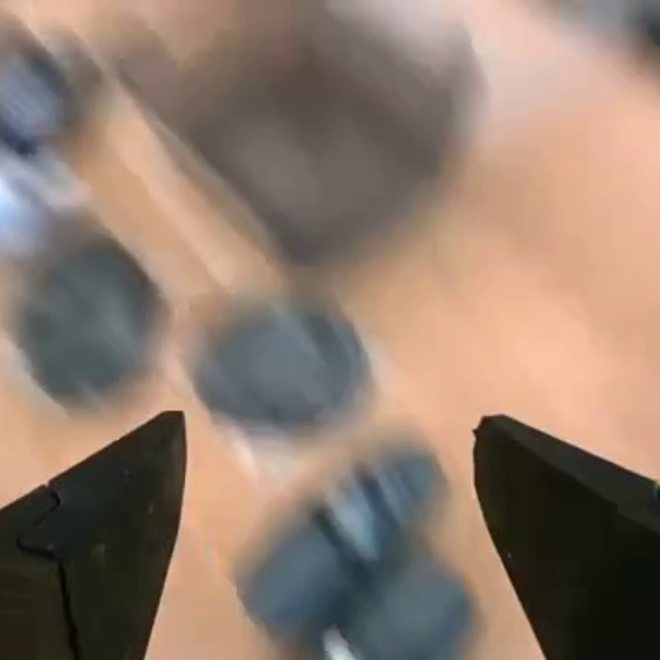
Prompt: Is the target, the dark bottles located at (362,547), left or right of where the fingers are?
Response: right

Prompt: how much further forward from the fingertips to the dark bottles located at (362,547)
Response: approx. 134 millimeters

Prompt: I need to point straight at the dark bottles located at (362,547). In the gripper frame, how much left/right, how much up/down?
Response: right: 35 millimeters, down: 140 millimeters

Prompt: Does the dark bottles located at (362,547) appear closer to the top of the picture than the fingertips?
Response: no

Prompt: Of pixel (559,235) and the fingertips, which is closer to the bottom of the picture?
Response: the fingertips

